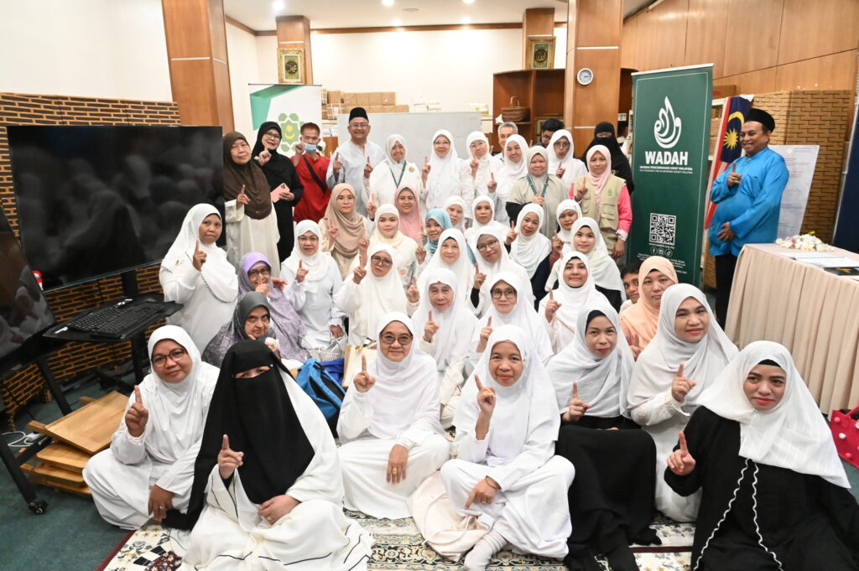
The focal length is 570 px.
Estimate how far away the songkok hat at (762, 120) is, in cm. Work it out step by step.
Edge pixels: (746, 113), (775, 126)
Physical size ~ 21.8 cm
Apparent size = sqrt((775 - 746)**2 + (126 - 113)**2) = 32 px
Distance = focal length * physical size / apparent size = 570 * 21.8 / 32 = 388.3 cm
